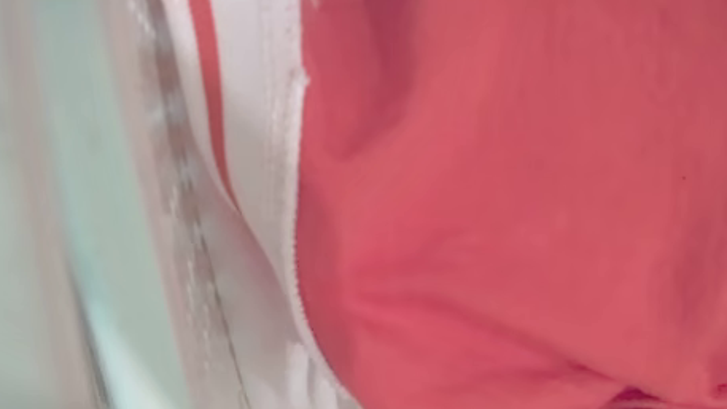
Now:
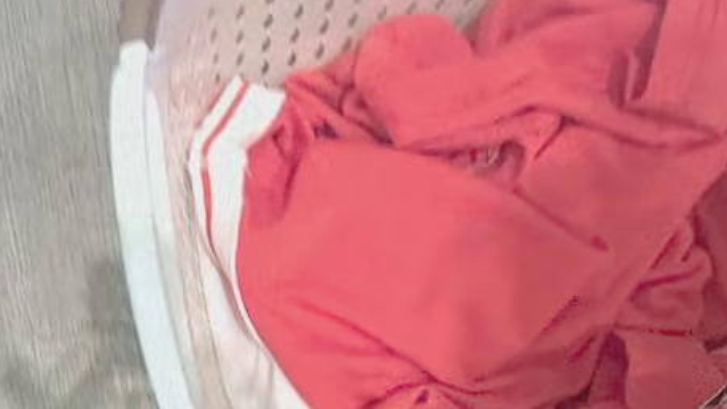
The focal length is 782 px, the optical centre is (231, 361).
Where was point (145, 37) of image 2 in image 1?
out of view
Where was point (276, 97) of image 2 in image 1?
out of view
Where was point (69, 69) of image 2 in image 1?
out of view
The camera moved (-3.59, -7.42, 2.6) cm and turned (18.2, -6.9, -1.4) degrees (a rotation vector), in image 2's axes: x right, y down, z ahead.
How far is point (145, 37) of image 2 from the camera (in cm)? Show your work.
Same point in image 1: out of view, so can't triangulate
Depth by eye ≈ 22.1 cm
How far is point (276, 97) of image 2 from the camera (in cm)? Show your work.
Same point in image 1: out of view, so can't triangulate
Depth by eye ≈ 31.6 cm
